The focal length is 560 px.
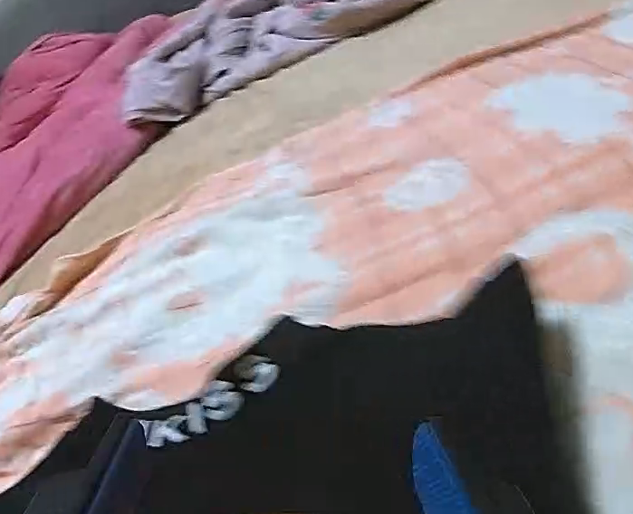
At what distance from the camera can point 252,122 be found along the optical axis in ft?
2.35

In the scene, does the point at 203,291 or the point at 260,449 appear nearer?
the point at 260,449

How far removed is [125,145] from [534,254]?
0.80 meters

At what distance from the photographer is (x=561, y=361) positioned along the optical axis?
0.22 meters

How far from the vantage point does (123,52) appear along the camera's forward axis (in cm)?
136.9

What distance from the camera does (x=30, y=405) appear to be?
0.42m

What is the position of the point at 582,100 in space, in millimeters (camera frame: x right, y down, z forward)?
(201, -119, 373)

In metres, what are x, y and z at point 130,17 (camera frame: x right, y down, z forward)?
(-0.643, -0.861, 1.767)

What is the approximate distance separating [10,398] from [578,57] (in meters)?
0.60

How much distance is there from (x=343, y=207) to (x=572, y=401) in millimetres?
245

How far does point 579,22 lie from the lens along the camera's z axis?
1.574 ft

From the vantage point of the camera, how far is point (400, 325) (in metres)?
0.27

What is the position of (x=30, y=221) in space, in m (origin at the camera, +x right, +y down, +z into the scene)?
(-0.464, -0.064, 0.820)

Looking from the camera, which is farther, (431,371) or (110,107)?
(110,107)

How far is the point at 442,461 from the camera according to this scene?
10.1cm

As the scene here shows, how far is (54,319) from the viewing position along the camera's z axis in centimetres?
49.6

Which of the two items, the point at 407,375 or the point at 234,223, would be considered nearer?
the point at 407,375

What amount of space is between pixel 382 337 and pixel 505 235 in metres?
0.10

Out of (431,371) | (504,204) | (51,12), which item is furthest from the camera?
(51,12)

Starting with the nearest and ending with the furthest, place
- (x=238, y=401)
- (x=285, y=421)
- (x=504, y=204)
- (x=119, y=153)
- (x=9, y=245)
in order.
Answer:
1. (x=285, y=421)
2. (x=238, y=401)
3. (x=504, y=204)
4. (x=9, y=245)
5. (x=119, y=153)

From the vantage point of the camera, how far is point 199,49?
955 mm

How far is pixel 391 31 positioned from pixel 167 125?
1.427ft

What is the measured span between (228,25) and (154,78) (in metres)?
0.17
